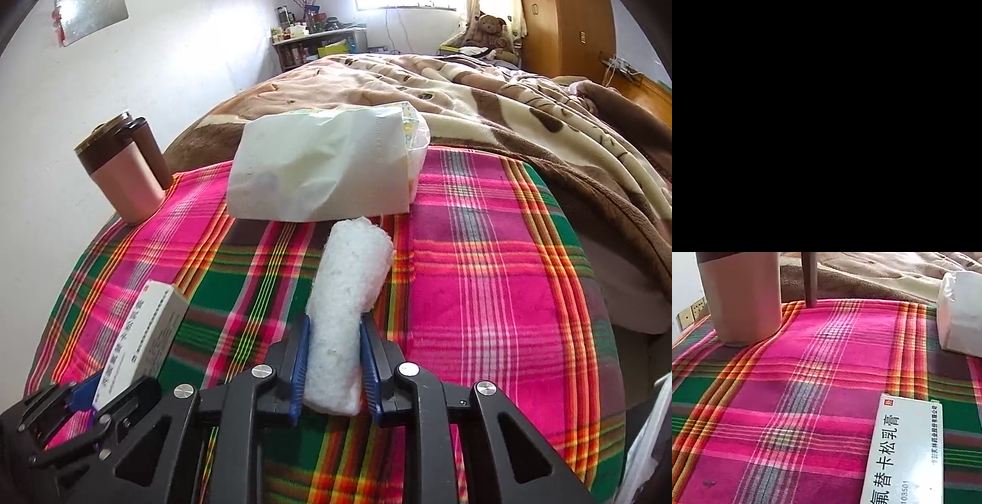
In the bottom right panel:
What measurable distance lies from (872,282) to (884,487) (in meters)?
0.44

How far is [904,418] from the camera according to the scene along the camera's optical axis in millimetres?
132

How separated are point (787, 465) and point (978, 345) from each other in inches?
6.48

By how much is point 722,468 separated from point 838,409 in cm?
8.1

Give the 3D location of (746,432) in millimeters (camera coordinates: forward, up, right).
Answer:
(165, -32, -53)

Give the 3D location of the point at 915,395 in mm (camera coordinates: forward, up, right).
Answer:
(177, -11, 60)

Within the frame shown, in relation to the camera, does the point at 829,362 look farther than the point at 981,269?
No

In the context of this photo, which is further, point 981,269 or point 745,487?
point 981,269

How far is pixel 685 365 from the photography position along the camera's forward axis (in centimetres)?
24.3

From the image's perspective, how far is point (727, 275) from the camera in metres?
0.22

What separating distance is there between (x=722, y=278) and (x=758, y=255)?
0.04 metres

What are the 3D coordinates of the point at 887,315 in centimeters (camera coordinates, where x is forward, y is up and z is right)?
(27.4, 6.7, 6.0)

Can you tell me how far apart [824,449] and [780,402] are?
54 mm

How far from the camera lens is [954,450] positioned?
13.7 cm

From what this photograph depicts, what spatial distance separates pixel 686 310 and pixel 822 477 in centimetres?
127.4

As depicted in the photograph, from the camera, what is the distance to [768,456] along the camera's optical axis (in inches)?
5.83

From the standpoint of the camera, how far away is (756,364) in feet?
0.74

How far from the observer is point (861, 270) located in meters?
0.53

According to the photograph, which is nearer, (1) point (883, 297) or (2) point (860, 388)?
(2) point (860, 388)

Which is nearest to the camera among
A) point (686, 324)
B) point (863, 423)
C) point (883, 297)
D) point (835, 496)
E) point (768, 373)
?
point (835, 496)

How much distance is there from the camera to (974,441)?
0.465 ft

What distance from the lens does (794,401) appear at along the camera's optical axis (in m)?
0.18

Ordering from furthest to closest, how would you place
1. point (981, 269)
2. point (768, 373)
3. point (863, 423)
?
1. point (981, 269)
2. point (768, 373)
3. point (863, 423)
